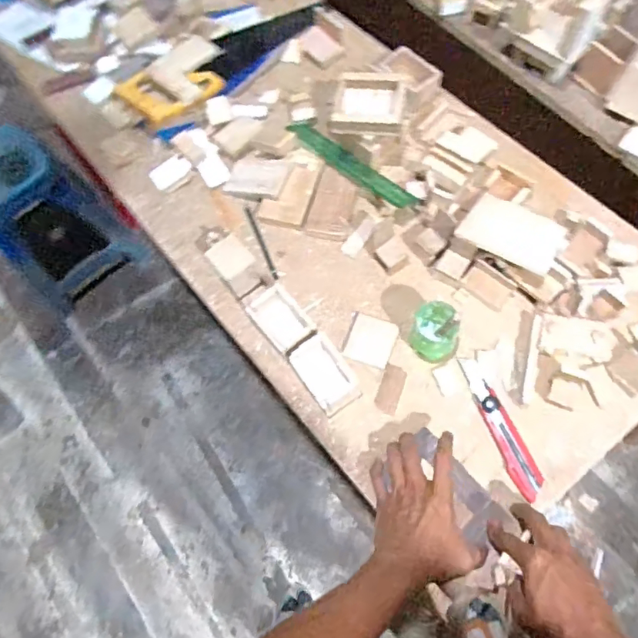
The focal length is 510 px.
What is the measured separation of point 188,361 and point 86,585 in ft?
2.169

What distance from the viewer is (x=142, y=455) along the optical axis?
1.499 metres

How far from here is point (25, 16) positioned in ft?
3.116

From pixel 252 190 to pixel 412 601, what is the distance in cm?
110.3

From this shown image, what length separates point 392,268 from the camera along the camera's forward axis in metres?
0.737

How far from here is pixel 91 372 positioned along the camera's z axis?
160.0 cm

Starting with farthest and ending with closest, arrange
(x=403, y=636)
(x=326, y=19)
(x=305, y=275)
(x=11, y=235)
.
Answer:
(x=11, y=235) → (x=403, y=636) → (x=326, y=19) → (x=305, y=275)

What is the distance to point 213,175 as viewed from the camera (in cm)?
82.2

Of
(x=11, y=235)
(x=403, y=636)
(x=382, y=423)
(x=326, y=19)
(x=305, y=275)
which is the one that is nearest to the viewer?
(x=382, y=423)

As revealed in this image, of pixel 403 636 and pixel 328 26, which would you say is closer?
pixel 328 26

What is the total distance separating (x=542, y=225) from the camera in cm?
72.0

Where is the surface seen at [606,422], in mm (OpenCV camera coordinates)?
(366, 132, 645)

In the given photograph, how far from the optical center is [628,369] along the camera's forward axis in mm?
648

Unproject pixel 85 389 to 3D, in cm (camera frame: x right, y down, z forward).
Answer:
(-72.9, 21.8, 157.7)

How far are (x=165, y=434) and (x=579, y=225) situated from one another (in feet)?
4.078

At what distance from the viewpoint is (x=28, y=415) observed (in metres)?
1.535

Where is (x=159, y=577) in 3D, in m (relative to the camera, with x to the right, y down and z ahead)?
(-0.429, 0.696, 1.364)

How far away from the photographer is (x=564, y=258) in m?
0.698

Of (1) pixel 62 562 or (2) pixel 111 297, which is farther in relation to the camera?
(2) pixel 111 297

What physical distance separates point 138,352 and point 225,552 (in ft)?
2.159

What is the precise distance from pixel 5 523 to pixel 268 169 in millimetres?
1307

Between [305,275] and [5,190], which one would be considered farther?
[5,190]

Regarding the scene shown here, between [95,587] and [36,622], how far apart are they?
6.81 inches
